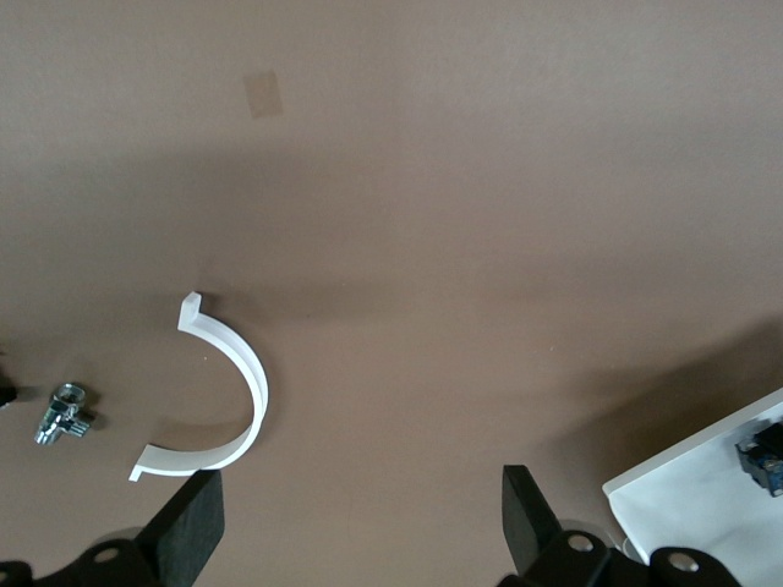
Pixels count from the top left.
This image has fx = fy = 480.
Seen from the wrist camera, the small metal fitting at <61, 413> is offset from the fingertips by 28.2 cm to the left.
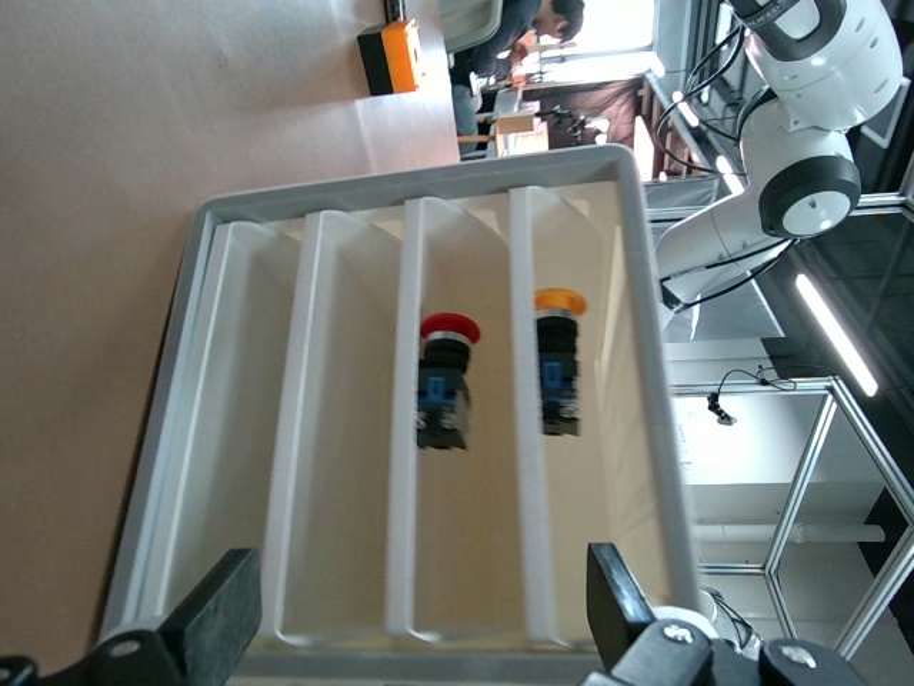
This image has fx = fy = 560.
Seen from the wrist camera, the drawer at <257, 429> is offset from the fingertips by 12.2 cm to the left.
